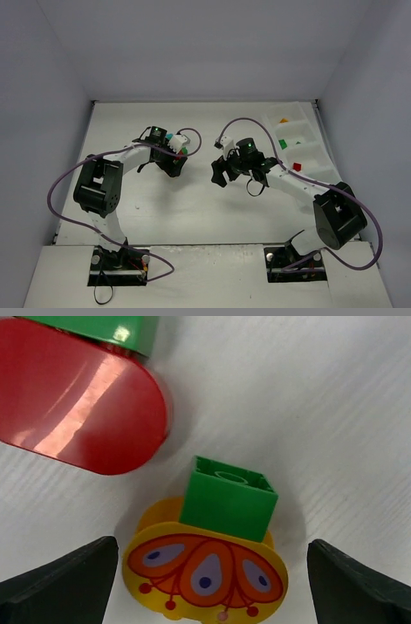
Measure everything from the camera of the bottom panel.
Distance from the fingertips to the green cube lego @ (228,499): 1.5 inches.
